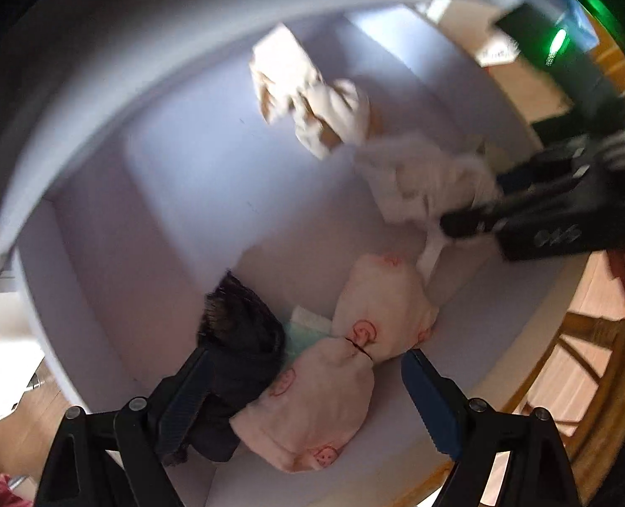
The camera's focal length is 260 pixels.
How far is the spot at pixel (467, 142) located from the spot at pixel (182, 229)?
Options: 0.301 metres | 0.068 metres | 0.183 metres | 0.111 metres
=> 0.301 metres
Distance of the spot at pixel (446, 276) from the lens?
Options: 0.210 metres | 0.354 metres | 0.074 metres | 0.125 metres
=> 0.210 metres
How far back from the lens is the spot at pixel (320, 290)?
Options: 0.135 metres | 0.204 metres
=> 0.204 metres
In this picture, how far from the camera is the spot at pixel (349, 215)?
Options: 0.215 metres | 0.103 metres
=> 0.215 metres
